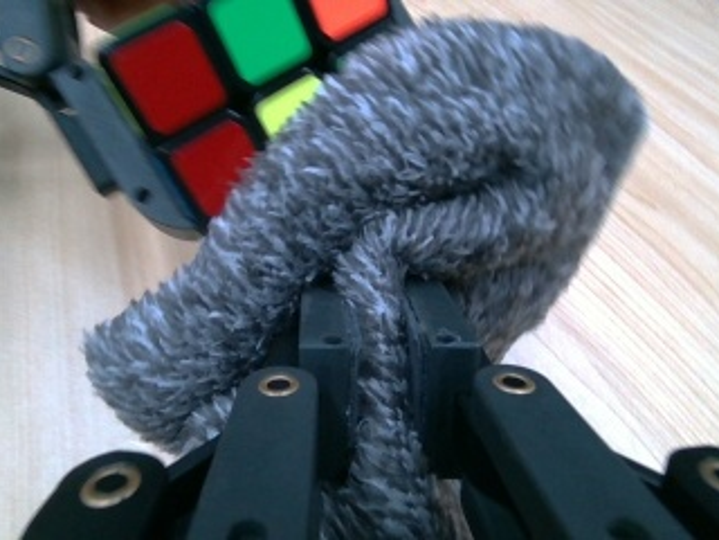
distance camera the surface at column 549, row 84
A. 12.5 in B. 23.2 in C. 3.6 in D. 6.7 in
C
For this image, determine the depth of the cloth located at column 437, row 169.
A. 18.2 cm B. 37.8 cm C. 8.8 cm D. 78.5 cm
C
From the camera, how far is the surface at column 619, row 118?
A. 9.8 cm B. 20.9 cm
A
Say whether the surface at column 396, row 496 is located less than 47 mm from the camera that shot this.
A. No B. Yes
A
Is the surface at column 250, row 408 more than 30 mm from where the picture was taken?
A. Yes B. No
A
